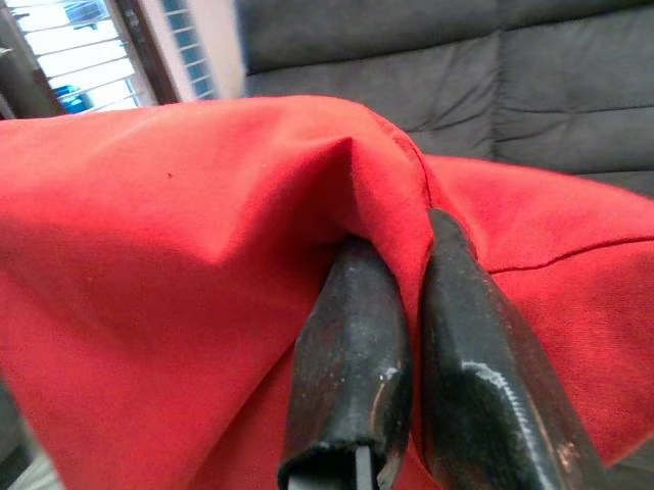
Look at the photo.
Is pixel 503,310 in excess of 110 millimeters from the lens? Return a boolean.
false
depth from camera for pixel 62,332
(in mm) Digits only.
112
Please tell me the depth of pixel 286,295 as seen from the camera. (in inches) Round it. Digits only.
3
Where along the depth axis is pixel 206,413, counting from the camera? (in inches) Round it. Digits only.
4
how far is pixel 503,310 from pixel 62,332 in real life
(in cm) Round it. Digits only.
11
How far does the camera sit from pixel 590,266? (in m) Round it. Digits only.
0.08
